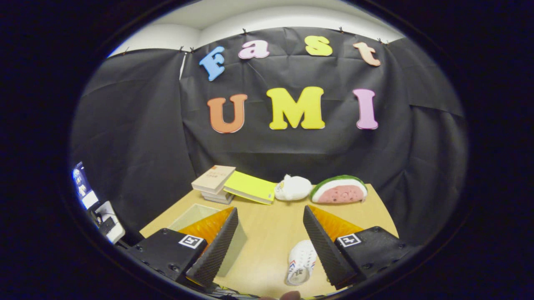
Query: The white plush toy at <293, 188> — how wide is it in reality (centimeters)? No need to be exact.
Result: Somewhere near 18 centimeters.
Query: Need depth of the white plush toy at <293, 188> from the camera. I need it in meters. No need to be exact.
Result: I'd estimate 0.64 meters.
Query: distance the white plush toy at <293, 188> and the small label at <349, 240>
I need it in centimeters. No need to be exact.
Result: approx 59 centimeters
